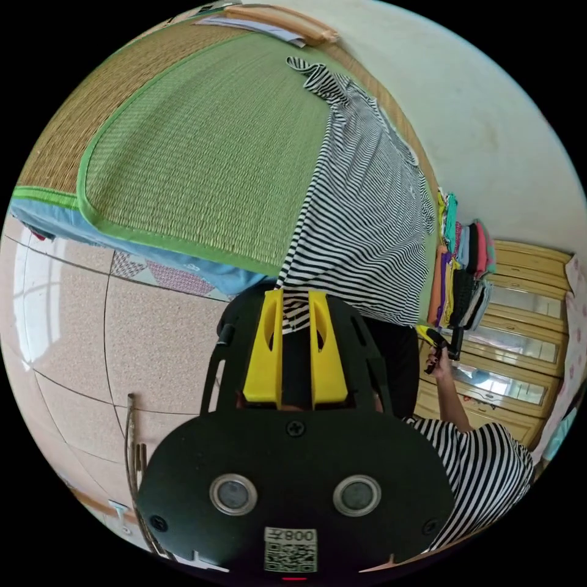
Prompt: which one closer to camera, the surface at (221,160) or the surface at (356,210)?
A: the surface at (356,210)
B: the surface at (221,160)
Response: B: the surface at (221,160)

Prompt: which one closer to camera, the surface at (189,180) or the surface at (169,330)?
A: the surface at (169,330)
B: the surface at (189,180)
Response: B: the surface at (189,180)

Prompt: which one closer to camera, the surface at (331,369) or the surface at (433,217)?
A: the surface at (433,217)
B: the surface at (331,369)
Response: B: the surface at (331,369)

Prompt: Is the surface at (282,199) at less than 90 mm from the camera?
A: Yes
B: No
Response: B: No

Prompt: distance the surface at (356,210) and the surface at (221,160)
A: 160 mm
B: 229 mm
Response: B: 229 mm

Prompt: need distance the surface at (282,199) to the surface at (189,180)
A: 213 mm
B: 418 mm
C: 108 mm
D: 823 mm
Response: C: 108 mm

